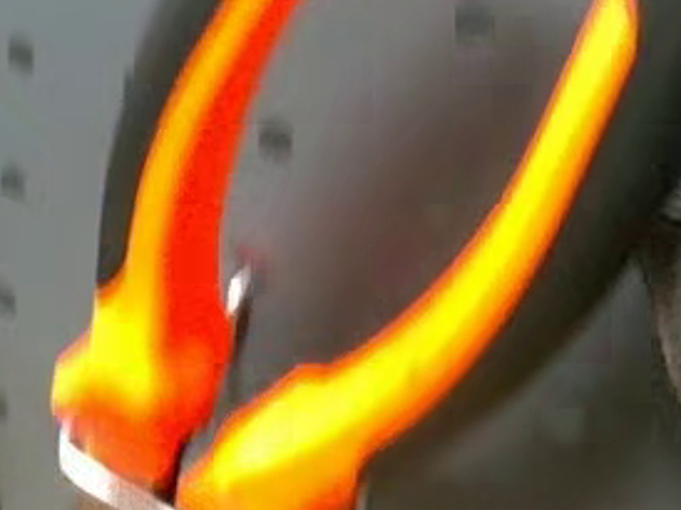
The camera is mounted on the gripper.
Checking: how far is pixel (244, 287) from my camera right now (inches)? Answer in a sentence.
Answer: The camera is separated from pixel (244, 287) by 6 in.
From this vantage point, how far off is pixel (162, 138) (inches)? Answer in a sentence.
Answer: Pixel (162, 138) is at a depth of 4 in.
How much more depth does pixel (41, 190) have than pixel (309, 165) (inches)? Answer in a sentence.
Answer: Along the optical axis, pixel (41, 190) is offset behind pixel (309, 165) by 1 in.
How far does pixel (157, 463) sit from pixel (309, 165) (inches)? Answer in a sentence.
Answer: distance from pixel (309, 165) to pixel (157, 463) is roughly 2 in
